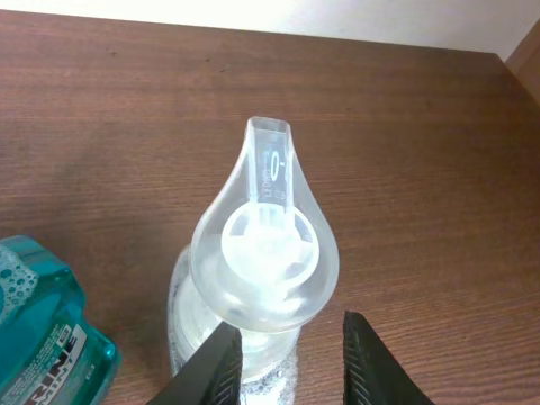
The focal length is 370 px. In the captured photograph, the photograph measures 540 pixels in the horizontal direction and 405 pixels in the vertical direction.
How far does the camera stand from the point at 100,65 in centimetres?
34.2

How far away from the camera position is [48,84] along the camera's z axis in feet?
1.036

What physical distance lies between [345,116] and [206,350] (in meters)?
0.339

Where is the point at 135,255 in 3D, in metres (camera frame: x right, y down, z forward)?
(-0.090, 0.036, 0.249)

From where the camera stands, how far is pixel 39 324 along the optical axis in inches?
4.02

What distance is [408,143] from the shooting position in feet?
1.237

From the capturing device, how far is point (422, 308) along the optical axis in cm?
27.1

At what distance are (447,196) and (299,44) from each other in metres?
0.245

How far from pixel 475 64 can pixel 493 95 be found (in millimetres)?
65

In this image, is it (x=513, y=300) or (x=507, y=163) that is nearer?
(x=513, y=300)

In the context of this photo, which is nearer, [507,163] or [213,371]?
[213,371]

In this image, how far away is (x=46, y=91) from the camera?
311 mm

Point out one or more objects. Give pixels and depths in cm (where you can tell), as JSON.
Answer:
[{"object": "teal mouthwash bottle", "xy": [5, 327], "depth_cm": 9.3}, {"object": "clear pump bottle", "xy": [269, 248]}]

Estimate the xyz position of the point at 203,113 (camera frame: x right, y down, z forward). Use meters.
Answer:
(-0.061, -0.082, 0.337)

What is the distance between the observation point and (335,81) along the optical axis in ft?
1.342

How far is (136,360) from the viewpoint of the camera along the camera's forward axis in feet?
0.702

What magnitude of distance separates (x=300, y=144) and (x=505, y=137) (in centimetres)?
26.7
